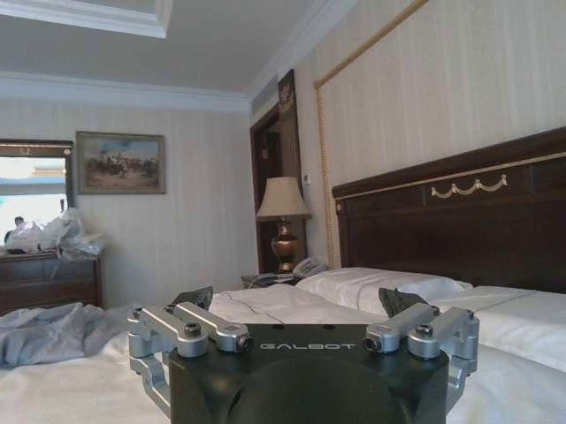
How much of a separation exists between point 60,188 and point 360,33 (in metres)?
2.853

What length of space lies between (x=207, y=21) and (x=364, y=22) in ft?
3.936

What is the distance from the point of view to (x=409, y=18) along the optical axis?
5.592 feet

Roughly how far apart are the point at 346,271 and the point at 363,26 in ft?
4.709

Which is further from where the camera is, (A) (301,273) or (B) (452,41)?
(A) (301,273)

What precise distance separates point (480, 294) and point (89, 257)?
9.035 feet

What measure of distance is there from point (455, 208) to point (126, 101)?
3242 mm

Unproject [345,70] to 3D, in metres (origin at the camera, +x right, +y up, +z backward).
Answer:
(0.426, 0.931, -2.229)

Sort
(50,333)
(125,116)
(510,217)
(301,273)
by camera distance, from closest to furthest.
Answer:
(50,333) < (510,217) < (301,273) < (125,116)

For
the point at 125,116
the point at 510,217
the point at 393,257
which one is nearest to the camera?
the point at 510,217

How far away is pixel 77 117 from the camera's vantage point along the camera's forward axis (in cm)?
328.4

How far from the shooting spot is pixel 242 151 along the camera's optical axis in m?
3.918

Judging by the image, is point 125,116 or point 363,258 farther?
point 125,116

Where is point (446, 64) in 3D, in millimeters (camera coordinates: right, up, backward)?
(740, 663, -1525)

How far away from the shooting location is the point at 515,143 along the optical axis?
48.07 inches

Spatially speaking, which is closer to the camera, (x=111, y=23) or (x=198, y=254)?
(x=111, y=23)

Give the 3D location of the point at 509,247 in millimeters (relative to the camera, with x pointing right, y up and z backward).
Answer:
(839, -123, -1250)

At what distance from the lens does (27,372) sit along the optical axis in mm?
898

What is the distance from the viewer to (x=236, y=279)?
3.782 meters

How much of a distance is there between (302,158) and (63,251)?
80.78 inches

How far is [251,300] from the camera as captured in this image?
1396 mm

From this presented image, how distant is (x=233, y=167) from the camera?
12.686 feet

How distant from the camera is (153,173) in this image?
3516mm
